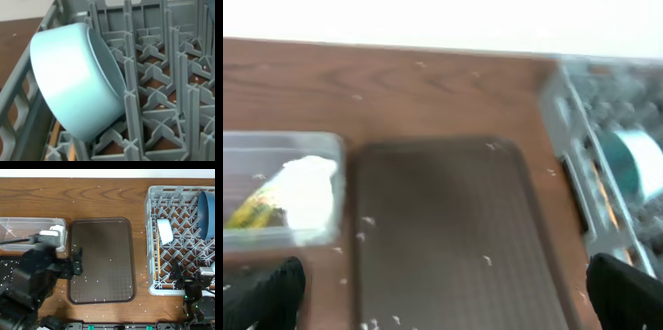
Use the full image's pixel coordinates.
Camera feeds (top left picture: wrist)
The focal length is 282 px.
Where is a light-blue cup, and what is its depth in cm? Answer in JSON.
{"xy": [75, 84], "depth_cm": 22.5}
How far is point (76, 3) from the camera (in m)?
0.464
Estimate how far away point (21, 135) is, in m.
0.246
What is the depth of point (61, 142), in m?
0.293
